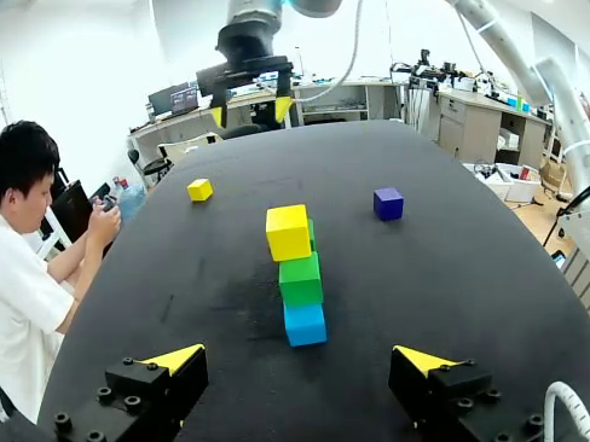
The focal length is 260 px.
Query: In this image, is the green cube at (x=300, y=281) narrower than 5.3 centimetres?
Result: yes
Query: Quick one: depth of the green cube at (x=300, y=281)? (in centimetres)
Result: 18.3 centimetres
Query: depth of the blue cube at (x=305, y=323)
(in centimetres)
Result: 19.0 centimetres
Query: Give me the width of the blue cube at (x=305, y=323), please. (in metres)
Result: 0.030 metres
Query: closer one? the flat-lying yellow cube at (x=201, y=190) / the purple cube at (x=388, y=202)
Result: the purple cube
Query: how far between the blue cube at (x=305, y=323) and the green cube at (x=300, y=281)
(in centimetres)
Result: 3.3 centimetres
